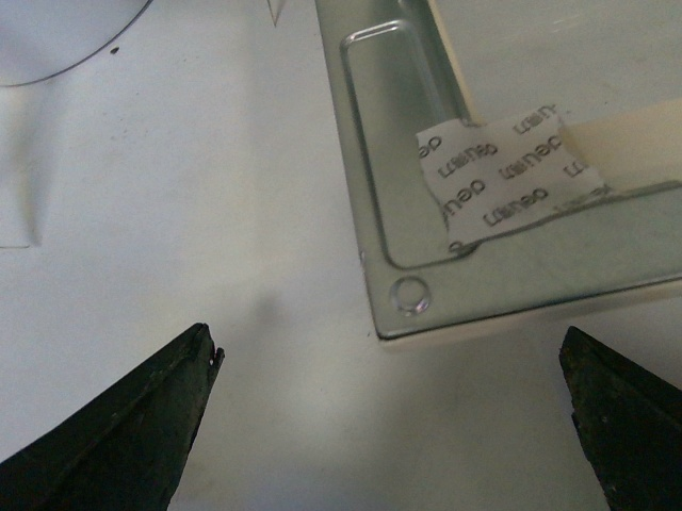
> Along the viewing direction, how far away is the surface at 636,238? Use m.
approx. 0.071 metres
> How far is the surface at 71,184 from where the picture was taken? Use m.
approx. 0.187 metres
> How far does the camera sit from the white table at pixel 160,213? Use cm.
approx. 16.7 centimetres
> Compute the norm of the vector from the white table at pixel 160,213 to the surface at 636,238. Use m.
approx. 0.155 metres
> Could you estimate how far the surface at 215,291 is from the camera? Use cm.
approx. 14.5 centimetres
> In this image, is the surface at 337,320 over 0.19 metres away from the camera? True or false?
false
